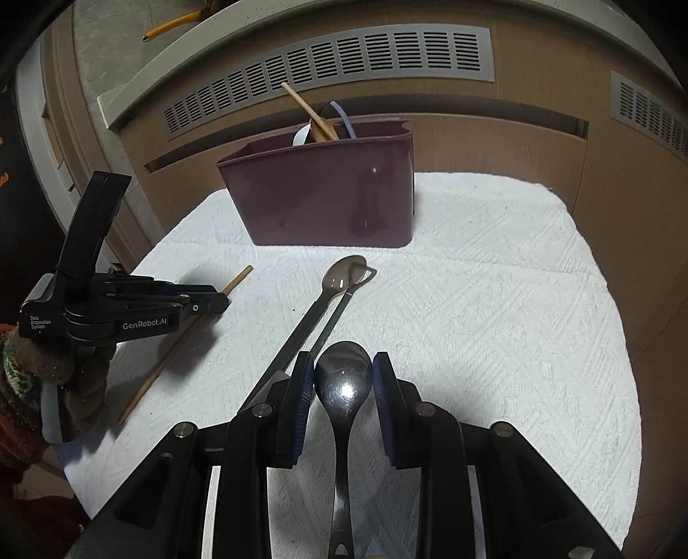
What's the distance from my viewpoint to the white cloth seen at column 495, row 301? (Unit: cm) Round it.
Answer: The distance from the camera to the white cloth seen at column 495, row 301 is 18cm.
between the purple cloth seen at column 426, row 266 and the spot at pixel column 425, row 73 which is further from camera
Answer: There isn't a purple cloth in this view.
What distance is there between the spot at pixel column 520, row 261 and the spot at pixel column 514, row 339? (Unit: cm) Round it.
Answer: The distance separating the spot at pixel column 520, row 261 and the spot at pixel column 514, row 339 is roughly 9cm.
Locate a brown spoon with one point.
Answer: column 344, row 273
